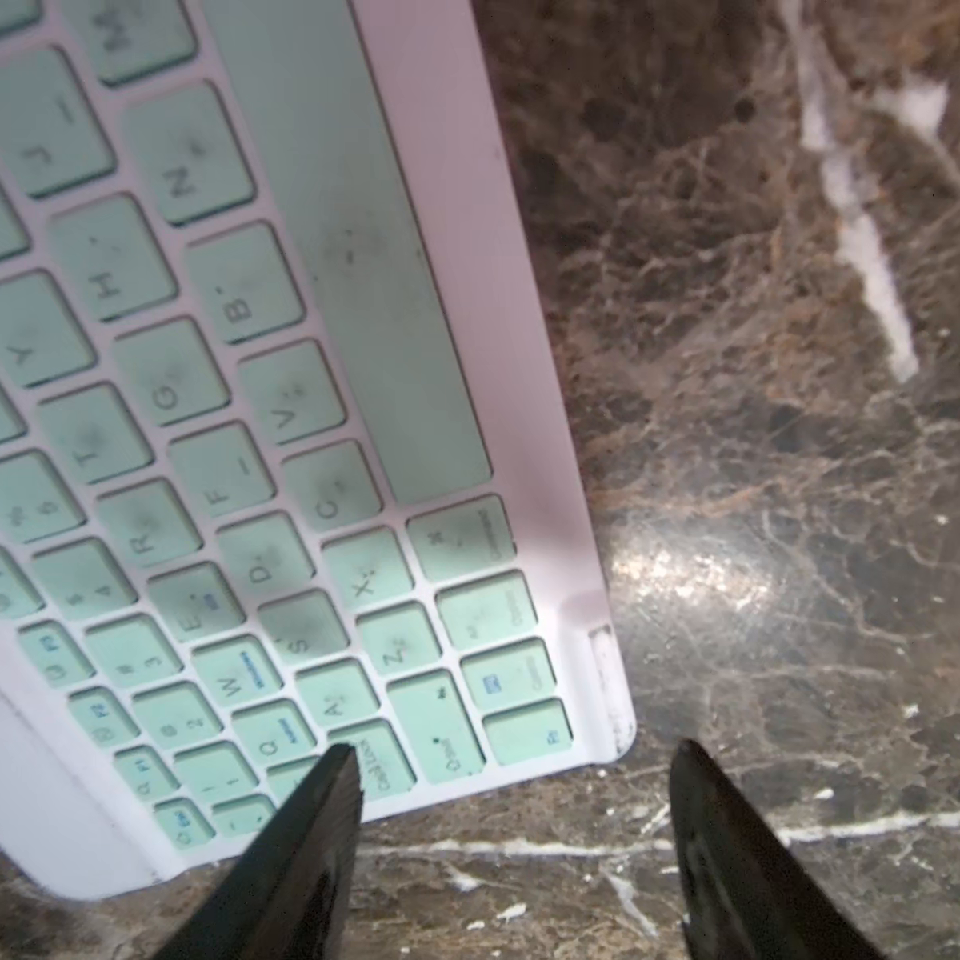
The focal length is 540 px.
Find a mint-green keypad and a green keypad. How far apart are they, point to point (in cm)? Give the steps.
Mint-green keypad: pixel (238, 268), depth ≈ 8.5 cm
Green keypad: pixel (424, 698), depth ≈ 12.1 cm
Gap in the image plane ≈ 8.1 cm
Depth gap = 12.1 - 8.5 = 3.6 cm
Straight-line distance = sqrt(gap in the image plane^2 + depth gap^2) = sqrt(8.1^2 + 3.6^2) = 8.9 cm
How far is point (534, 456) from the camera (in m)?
0.103
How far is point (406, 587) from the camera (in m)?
0.110
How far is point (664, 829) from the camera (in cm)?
14.8
